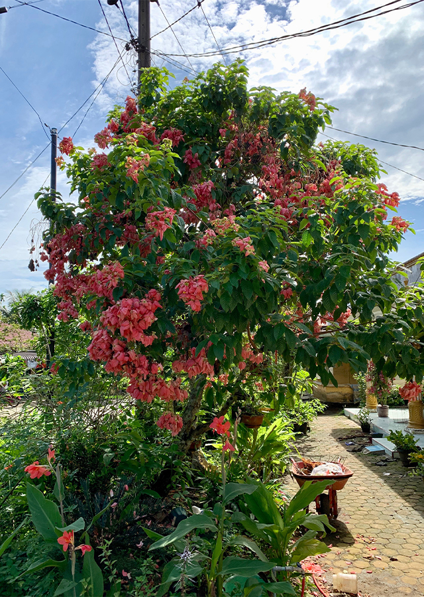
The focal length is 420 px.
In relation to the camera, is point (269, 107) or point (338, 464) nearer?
point (269, 107)

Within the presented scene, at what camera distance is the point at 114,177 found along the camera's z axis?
3742 mm

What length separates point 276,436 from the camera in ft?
18.9

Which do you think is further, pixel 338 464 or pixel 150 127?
pixel 338 464

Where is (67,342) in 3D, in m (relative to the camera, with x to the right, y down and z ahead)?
(-1.98, 0.60, 5.80)

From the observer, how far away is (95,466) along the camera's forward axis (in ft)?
13.3

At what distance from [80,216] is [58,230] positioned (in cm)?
34

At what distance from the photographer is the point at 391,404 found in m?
11.9

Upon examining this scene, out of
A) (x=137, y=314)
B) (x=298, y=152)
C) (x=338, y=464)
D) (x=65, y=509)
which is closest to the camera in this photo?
(x=137, y=314)

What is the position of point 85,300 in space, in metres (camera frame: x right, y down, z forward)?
(-1.19, 0.02, 4.00)

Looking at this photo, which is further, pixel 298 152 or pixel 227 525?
pixel 298 152

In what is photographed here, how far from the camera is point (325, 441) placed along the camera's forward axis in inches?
378

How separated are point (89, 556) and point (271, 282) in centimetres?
198

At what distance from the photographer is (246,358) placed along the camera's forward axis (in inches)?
155

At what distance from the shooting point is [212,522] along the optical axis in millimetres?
2729

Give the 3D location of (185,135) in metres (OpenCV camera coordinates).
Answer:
(-0.30, -1.88, 4.91)

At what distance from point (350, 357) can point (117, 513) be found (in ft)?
6.97

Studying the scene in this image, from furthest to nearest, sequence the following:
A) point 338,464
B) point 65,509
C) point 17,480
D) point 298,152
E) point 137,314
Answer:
point 338,464
point 298,152
point 17,480
point 65,509
point 137,314

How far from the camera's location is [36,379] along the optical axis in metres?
4.86

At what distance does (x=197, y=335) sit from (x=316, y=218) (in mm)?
1285

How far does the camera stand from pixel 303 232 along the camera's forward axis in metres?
3.40

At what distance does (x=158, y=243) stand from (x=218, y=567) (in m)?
2.34

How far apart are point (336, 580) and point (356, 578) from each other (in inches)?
6.4
